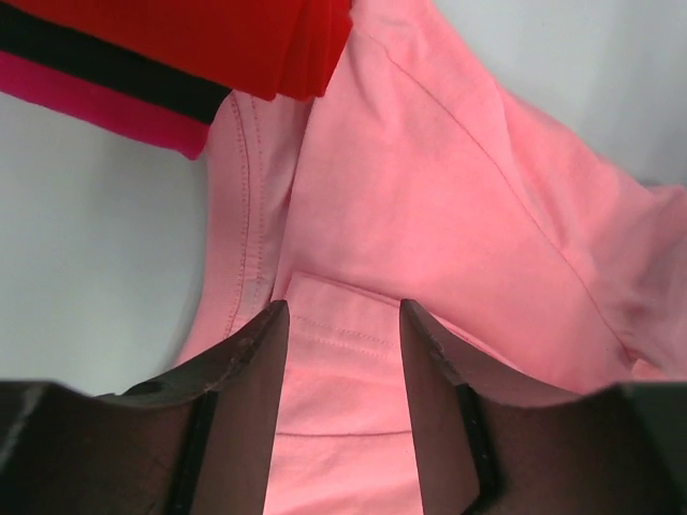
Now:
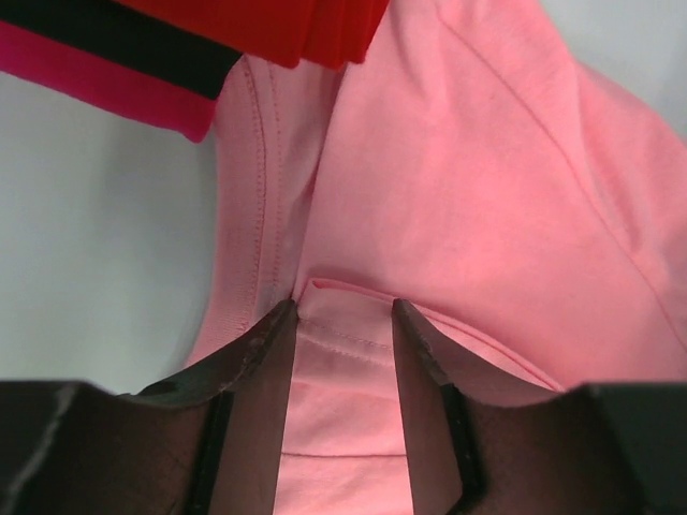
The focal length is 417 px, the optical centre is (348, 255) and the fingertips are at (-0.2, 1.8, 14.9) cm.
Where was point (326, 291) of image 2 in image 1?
[305, 287]
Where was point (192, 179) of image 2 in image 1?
[187, 192]
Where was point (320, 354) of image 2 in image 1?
[300, 342]
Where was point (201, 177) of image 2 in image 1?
[194, 190]
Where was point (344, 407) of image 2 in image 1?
[320, 389]
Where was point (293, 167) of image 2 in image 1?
[272, 181]
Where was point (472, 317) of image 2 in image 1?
[432, 309]
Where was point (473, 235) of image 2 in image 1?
[427, 236]
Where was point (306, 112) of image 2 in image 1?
[283, 134]
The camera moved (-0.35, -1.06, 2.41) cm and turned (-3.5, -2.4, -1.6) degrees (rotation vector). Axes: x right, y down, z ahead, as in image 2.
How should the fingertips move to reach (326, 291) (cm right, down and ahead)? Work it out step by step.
In image 1: (305, 287)
Lens distortion: small
With the camera's turn undone = (305, 287) rotated by (3.5, 2.4, 1.6) degrees = (322, 260)
Shift in y = 260 − 291 = -31 px
Pixels from centre = 260 − 255 = 5 px
Depth = (focal length × move down − pixels from centre × move ahead) / shift = (417 × (-1.06) − 5 × 2.41) / (-31) = (-442.02 − 12.05) / (-31) = -454.07 / (-31) = 14.6 cm
Right of the camera = (x − centre x) × depth / focal length = (326 − 348) × 14.6 / 417 = -0.8 cm
Down from the camera = (y − centre y) × depth / focal length = (291 − 255) × 14.6 / 417 = 1.3 cm
Offset = (right, down, depth) − fingertips = (-0.8, 1.3, 14.6) − (-0.2, 1.8, 14.9) = (-0.6, -0.5, -0.3) cm
Would closing now pinch that exact spot? yes
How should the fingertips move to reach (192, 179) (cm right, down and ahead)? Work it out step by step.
In image 1: (187, 192)
Lens distortion: small
With the camera's turn undone = (187, 192) rotated by (3.5, 2.4, 1.6) degrees = (207, 163)
Shift in y = 163 − 179 = -16 px
Pixels from centre = 163 − 255 = -92 px
Depth = (focal length × move down − pixels from centre × move ahead) / shift = (417 × (-1.06) − (-92) × 2.41) / (-16) = (-442.02 − (-221.72)) / (-16) = -220.3 / (-16) = 13.8 cm
Right of the camera = (x − centre x) × depth / focal length = (192 − 348) × 13.8 / 417 = -5.2 cm
Down from the camera = (y − centre y) × depth / focal length = (179 − 255) × 13.8 / 417 = -2.5 cm
Offset = (right, down, depth) − fingertips = (-5.2, -2.5, 13.8) − (-0.2, 1.8, 14.9) = (-5.0, -4.3, -1.1) cm
Would closing now pinch that exact spot? no
